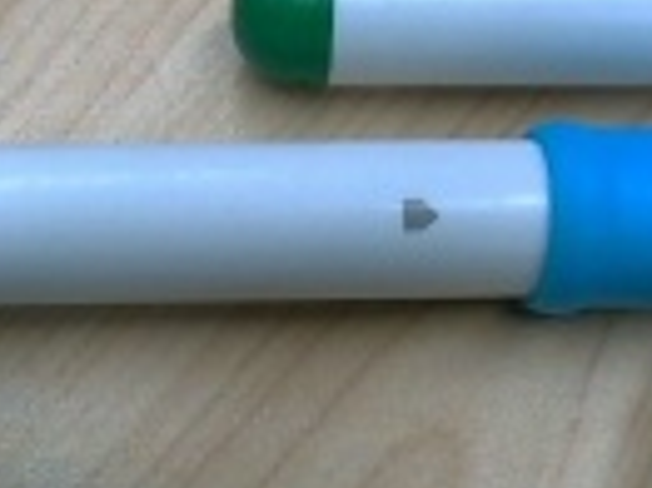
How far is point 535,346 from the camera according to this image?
107mm

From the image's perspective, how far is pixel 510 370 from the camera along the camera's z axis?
10.5cm

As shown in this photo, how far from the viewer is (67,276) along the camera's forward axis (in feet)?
0.31

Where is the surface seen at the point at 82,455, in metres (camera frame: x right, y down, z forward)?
(-0.023, 0.020, 0.097)

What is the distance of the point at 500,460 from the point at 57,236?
0.04 meters

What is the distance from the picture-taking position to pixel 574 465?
0.10 m

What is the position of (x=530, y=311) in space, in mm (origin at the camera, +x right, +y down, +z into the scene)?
(20, 7, 108)

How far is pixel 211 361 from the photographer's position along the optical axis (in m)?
0.10

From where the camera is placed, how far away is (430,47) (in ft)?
0.36

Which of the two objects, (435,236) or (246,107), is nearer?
(435,236)

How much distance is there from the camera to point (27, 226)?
0.308ft

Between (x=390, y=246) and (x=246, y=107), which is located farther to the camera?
(x=246, y=107)

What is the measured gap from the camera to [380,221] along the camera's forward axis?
95 millimetres

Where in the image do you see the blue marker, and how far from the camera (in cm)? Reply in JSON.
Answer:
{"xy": [296, 216], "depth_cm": 9.5}
